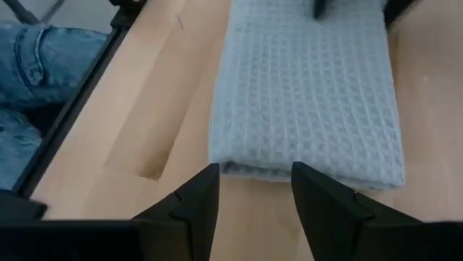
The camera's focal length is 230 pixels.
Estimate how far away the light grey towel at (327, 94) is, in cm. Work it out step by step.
Physical span ≈ 11.4 cm
Edge pixels: (214, 94), (393, 94)
Apparent span = 393 − 214 = 179 px
Depth = focal length × physical span / apparent span = 230 × 11.4 / 179 = 14.6 cm
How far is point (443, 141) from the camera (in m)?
0.142
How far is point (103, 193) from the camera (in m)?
0.162
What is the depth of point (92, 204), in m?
0.160
